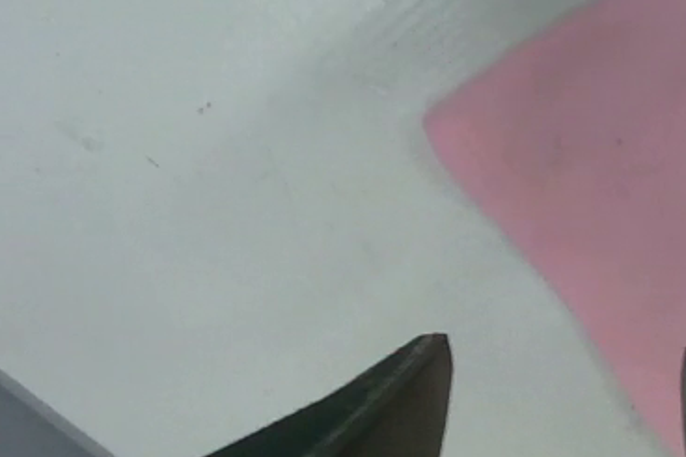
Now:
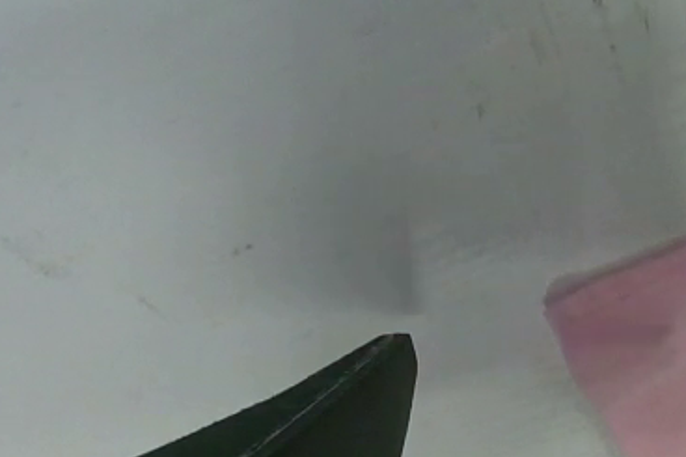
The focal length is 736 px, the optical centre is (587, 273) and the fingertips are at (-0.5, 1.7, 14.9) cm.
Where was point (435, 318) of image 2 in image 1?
[350, 149]
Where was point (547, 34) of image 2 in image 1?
out of view
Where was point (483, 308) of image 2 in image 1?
[382, 136]
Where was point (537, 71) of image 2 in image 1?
out of view
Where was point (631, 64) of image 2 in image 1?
out of view
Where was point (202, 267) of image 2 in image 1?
[182, 126]
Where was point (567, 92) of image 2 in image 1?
out of view
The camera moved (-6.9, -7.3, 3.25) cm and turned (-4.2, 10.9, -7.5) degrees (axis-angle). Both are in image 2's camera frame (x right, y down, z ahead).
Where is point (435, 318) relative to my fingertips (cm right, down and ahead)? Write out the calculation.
In image 1: (350, 149)
Lens distortion: small
Corrected for the turn = (350, 149) rotated by (4.2, -10.9, 7.5) degrees = (202, 37)
Parallax in y = 37 − 318 = -281 px
Pixels from centre = 37 − 273 = -236 px
Depth = (focal length × move down − pixels from centre × move ahead) / parallax = (736 × (-7.3) − (-236) × 3.25) / (-281) = (-5372.8 − (-767)) / (-281) = -4605.8 / (-281) = 16.4 cm
Right of the camera = (x − centre x) × depth / focal length = (435 − 587) × 16.4 / 736 = -3.4 cm
Down from the camera = (y − centre y) × depth / focal length = (318 − 273) × 16.4 / 736 = 1.0 cm
Offset = (right, down, depth) − fingertips = (-3.4, 1.0, 16.4) − (-0.5, 1.7, 14.9) = (-2.9, -0.7, 1.5) cm
Between the fingers? maybe
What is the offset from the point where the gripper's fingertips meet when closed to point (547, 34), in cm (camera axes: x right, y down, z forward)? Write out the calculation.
In image 1: out of view, so can't triangulate
Estimated depth ≈ 13.0 cm
Right of the camera = (x − centre x) × depth / focal length = (547 − 587) × 13.0 / 736 = -0.7 cm
Down from the camera = (y − centre y) × depth / focal length = (34 − 273) × 13.0 / 736 = -4.2 cm
Offset = (right, down, depth) − fingertips = (-0.7, -4.2, 13.0) − (-0.5, 1.7, 14.9) = (-0.2, -5.9, -1.9) cm
Between the fingers? no
